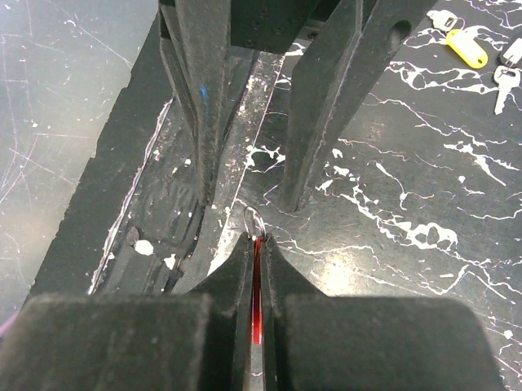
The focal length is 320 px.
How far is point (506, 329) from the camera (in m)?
0.265
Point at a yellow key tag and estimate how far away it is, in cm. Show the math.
Position in the image: (459, 41)
Edges: (450, 31), (484, 65)
Span in the image = √((484 − 450)² + (65 − 31)²) = 48 px
Real span ≈ 5.0 cm
Depth = focal length × real span ÷ span in the image = 320 × 5.0 ÷ 48 = 33.3 cm
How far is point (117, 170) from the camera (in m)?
0.312
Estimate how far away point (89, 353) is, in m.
0.030
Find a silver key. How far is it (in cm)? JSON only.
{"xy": [506, 77], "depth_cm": 31.4}
